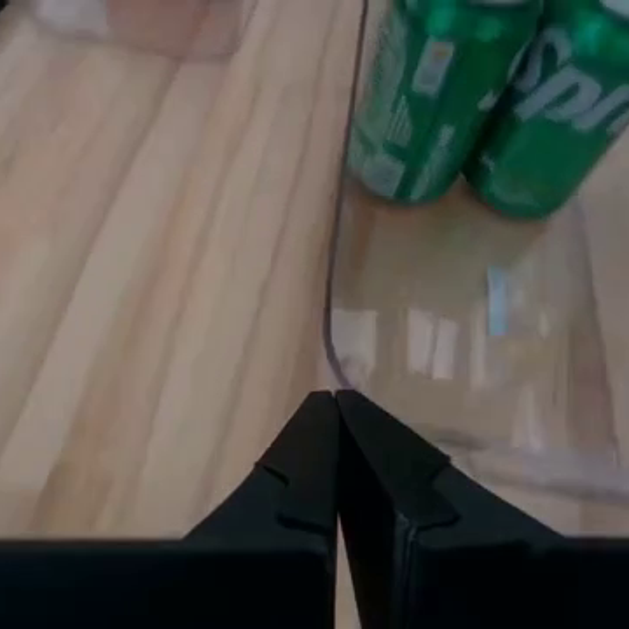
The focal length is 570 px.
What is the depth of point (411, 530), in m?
0.06
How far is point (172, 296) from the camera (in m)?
0.29
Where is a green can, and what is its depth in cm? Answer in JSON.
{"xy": [451, 44], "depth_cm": 24.0}
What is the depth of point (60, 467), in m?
0.24
